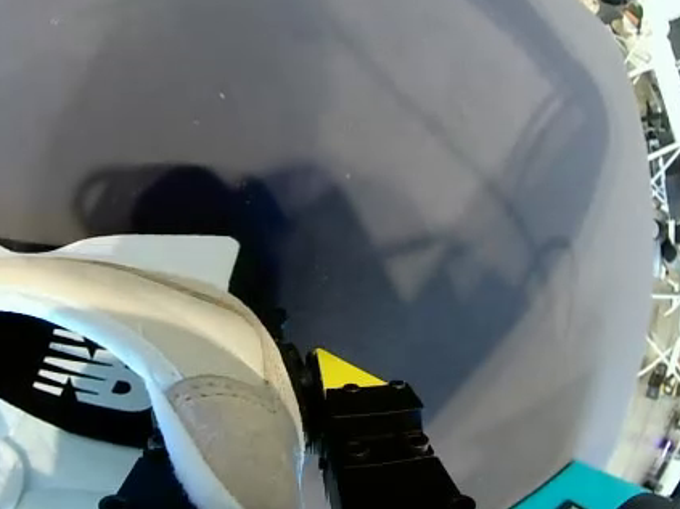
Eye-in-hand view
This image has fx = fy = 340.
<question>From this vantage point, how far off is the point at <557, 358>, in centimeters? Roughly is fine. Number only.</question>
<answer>26</answer>
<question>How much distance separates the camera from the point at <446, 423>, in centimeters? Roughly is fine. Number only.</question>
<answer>21</answer>
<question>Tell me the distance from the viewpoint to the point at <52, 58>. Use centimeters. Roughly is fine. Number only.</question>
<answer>11</answer>
